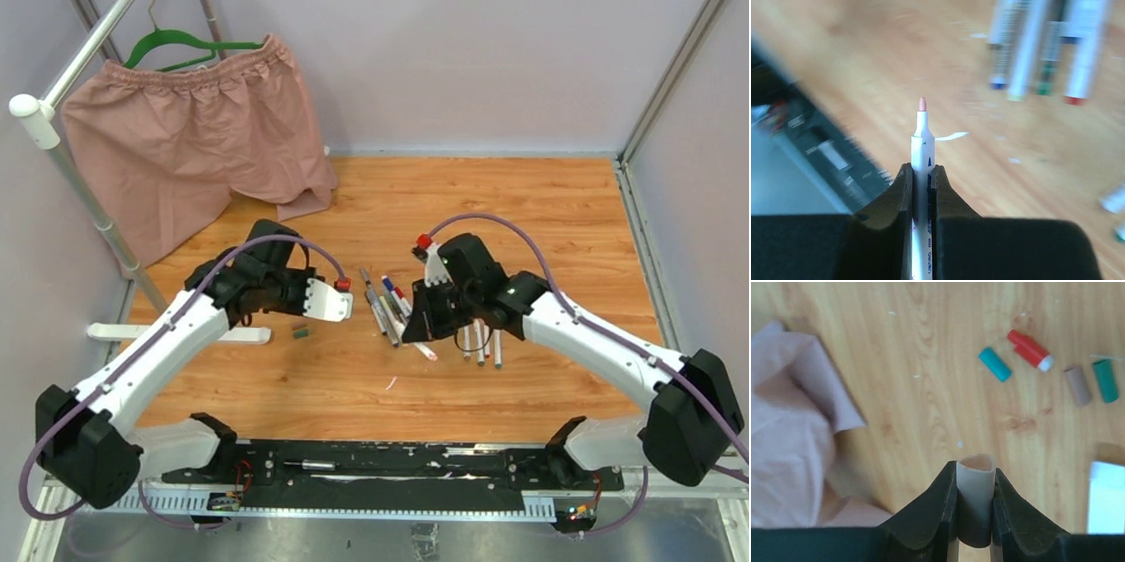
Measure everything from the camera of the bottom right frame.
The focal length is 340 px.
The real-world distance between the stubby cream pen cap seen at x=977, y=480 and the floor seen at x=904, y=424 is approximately 11.6 inches.
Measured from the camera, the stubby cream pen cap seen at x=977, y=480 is 4.3 inches away.
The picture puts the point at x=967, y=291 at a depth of 10.8 inches.
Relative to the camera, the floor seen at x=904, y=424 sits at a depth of 15.7 inches.
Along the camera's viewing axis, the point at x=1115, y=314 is 8.5 inches out.
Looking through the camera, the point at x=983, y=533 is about 4.6 inches away.
